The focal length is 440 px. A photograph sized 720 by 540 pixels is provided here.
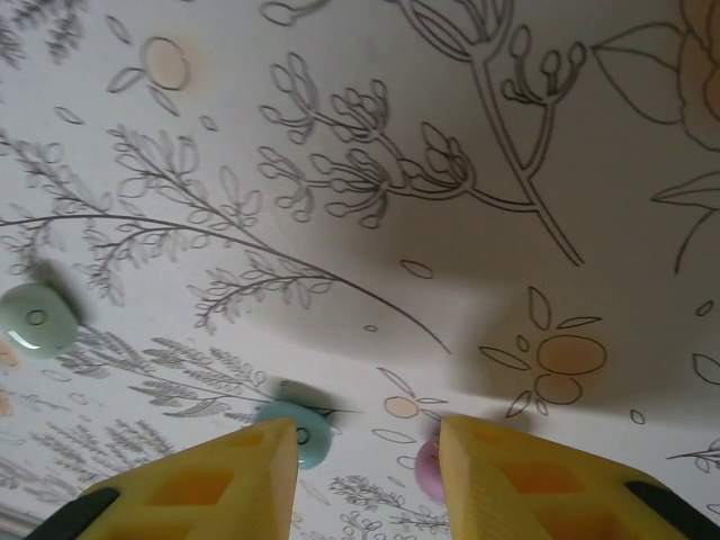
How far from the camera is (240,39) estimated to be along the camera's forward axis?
0.234 ft

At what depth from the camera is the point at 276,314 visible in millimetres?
104

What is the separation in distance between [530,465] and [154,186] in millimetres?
90

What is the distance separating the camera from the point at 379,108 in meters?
0.072

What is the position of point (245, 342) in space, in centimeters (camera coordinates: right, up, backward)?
(-3.0, -1.9, -11.2)

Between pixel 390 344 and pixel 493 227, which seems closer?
pixel 493 227

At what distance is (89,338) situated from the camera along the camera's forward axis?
5.13 inches

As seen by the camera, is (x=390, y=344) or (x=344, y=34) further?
(x=390, y=344)

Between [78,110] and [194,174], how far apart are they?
0.026 metres

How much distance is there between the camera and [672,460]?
0.096 meters

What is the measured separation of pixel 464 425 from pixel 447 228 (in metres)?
0.038

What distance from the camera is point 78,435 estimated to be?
0.557 feet

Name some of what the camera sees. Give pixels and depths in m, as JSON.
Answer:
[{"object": "floral table", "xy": [450, 135], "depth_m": 0.071}]

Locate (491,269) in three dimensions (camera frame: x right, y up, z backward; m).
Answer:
(0.024, 0.000, -0.082)

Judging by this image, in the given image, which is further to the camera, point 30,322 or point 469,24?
point 30,322

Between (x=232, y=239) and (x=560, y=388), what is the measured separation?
7.7 centimetres

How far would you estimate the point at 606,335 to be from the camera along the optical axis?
0.273 ft

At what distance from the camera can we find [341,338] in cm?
10.2
